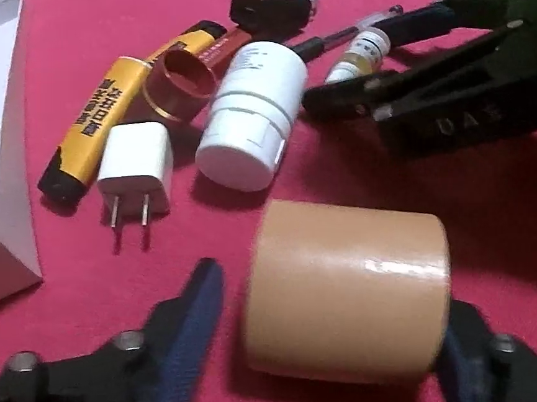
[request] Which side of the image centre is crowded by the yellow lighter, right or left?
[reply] left
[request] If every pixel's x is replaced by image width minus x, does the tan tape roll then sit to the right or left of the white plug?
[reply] left
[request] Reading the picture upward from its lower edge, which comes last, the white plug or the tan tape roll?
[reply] the white plug
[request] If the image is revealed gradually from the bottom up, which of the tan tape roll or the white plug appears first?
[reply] the tan tape roll
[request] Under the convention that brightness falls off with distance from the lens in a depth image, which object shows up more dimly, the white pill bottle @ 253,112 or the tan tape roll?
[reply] the white pill bottle
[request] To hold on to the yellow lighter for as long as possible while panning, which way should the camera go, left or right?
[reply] left
